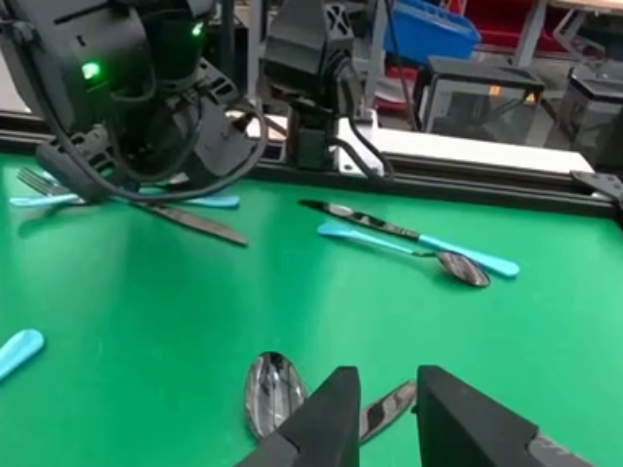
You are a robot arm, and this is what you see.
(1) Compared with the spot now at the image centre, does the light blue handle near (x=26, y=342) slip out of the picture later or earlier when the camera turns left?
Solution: later
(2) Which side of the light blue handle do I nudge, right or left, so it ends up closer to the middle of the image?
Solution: left
